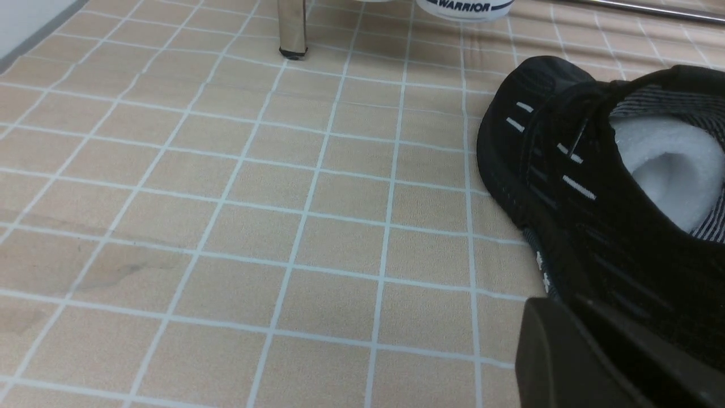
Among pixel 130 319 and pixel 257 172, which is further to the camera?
pixel 257 172

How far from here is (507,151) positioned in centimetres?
30.5

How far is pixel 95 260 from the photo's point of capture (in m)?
0.255

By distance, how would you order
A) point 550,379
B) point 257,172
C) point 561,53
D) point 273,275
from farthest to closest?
1. point 561,53
2. point 257,172
3. point 273,275
4. point 550,379

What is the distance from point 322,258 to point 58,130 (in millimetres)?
194

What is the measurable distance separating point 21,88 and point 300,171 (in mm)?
206

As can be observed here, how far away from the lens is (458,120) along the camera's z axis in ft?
1.235

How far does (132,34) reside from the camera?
0.418 m

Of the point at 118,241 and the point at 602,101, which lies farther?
the point at 118,241

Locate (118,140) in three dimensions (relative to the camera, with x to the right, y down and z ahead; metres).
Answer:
(-0.154, -0.044, 0.322)

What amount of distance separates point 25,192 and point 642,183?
32.5cm

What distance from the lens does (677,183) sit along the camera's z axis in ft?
0.830

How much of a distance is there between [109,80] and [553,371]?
373 mm

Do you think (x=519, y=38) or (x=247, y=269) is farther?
(x=519, y=38)

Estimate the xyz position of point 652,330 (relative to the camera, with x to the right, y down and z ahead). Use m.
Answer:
(0.118, 0.049, 0.211)

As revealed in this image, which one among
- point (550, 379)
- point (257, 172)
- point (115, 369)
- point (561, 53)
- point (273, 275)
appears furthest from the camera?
point (561, 53)

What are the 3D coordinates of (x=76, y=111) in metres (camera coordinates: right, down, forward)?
(-0.190, -0.065, 0.338)

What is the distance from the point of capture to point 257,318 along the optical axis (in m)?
0.241

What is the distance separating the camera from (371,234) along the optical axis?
0.940 ft

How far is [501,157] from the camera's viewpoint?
0.310 metres

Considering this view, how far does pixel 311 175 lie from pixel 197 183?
2.65 inches

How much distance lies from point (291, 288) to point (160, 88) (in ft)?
0.662

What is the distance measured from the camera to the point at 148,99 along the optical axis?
1.172 ft
